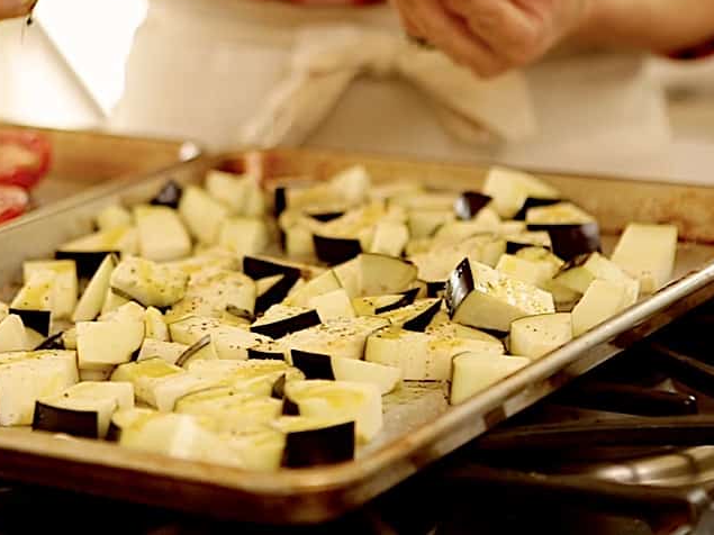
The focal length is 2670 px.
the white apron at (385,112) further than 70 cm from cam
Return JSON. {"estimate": true}
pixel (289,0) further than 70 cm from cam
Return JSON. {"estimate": true}
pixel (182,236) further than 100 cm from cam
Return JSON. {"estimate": true}
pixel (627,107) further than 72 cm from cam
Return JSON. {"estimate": true}
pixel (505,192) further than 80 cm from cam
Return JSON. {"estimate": true}
